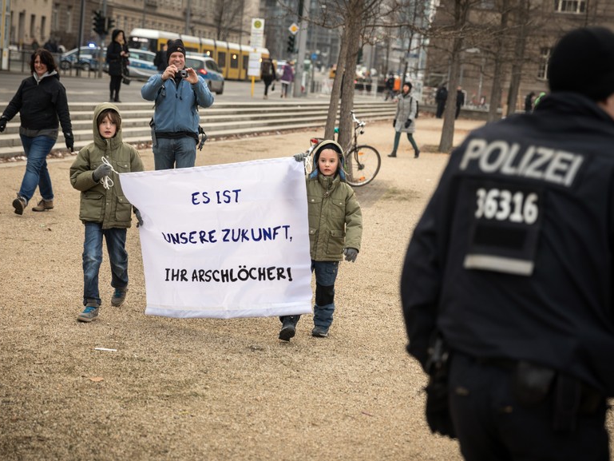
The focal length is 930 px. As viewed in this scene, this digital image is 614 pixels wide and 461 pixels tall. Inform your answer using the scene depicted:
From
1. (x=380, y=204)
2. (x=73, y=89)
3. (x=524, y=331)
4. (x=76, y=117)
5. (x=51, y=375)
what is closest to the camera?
(x=524, y=331)

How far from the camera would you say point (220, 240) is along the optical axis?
6.75m

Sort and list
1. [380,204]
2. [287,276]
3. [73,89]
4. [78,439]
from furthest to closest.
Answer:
1. [73,89]
2. [380,204]
3. [287,276]
4. [78,439]

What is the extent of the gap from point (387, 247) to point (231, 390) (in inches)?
230

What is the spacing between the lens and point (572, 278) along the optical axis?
2.39m

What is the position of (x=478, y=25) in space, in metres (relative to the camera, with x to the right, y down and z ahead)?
(4.02, -4.78, 21.71)

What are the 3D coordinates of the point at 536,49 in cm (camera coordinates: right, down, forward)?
(1137, -896, 4608)

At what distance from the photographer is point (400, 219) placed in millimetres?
13388

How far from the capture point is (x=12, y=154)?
16.1 meters

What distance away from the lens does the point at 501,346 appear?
2401mm

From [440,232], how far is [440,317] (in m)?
0.24

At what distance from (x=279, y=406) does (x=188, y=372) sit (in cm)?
78

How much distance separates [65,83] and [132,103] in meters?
9.56

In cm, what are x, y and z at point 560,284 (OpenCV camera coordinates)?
(65, 14, 239)

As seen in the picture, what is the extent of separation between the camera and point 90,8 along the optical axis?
73652 millimetres

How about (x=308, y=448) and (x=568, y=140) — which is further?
(x=308, y=448)

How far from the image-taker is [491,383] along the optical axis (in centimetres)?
241

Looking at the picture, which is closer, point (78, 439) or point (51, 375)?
point (78, 439)

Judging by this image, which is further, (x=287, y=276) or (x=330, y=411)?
(x=287, y=276)

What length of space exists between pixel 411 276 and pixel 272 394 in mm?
2993

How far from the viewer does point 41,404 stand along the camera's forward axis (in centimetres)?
498

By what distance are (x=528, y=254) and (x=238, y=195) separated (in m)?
4.53

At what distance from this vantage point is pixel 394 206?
14725mm
